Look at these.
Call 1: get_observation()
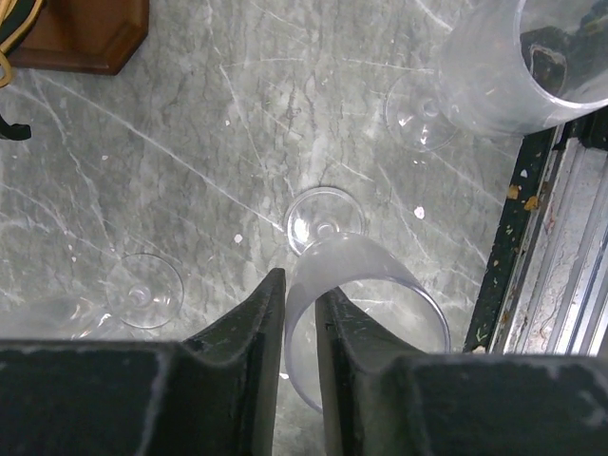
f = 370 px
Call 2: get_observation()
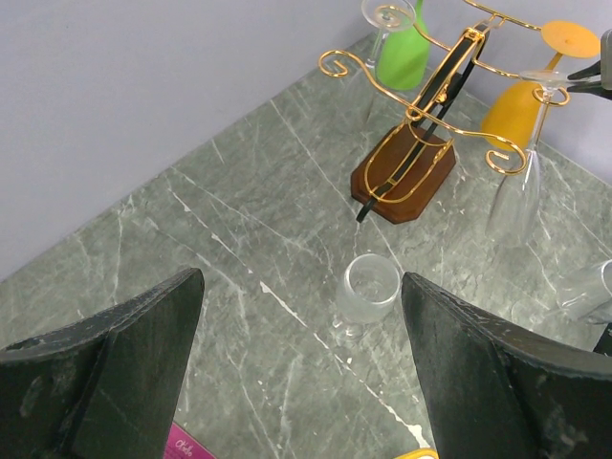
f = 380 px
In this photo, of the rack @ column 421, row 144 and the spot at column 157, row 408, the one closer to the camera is the spot at column 157, row 408.
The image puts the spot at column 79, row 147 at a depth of fifty-one centimetres.
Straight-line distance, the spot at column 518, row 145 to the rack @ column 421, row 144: fifteen centimetres.
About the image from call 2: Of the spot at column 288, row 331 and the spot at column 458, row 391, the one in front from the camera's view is the spot at column 458, row 391.
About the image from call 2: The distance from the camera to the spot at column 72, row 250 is fifty-nine centimetres.
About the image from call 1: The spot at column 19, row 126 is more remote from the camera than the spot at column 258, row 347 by eighteen centimetres.
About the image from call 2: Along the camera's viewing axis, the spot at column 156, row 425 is eleven centimetres out.
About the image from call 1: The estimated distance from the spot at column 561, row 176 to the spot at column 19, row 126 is forty-four centimetres.
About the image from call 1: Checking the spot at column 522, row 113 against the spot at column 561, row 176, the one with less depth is the spot at column 522, row 113.
